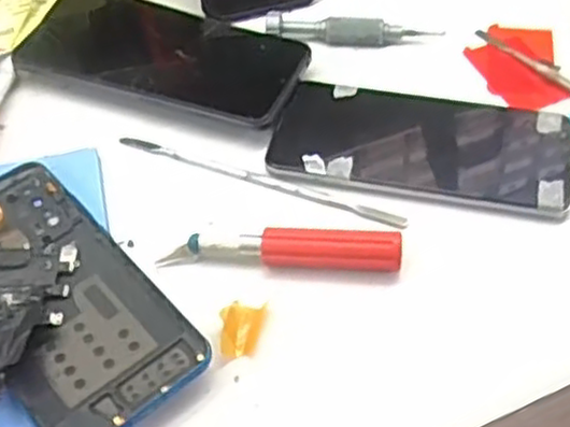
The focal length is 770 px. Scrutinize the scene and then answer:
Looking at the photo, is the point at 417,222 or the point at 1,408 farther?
the point at 417,222

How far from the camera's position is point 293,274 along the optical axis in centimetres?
37.4

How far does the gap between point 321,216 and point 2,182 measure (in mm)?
169

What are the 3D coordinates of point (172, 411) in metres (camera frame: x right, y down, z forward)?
(-0.048, 0.085, 0.332)

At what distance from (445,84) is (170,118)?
0.17 meters

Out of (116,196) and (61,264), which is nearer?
(61,264)

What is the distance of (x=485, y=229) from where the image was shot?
0.39m

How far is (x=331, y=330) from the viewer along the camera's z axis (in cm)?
35.6

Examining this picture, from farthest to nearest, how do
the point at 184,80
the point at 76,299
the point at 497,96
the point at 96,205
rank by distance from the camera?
the point at 184,80 > the point at 497,96 > the point at 96,205 > the point at 76,299

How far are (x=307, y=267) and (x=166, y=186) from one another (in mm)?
96

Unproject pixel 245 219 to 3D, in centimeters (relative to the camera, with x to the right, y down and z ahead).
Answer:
(-2.0, 0.3, 40.0)

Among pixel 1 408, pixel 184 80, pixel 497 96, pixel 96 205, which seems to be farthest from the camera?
pixel 184 80

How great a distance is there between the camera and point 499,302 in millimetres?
361

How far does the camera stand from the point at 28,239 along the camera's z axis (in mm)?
385

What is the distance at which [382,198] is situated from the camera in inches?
15.86

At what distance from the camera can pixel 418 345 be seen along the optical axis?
34.9 centimetres

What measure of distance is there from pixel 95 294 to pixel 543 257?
0.711 ft

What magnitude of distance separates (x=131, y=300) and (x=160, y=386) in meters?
0.05

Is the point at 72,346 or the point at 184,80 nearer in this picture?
the point at 72,346

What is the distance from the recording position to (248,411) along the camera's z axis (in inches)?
12.98

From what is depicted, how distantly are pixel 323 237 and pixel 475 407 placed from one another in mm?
105

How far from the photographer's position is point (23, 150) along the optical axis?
1.459ft

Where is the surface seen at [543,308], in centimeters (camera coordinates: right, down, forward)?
(12.1, 4.4, 35.7)
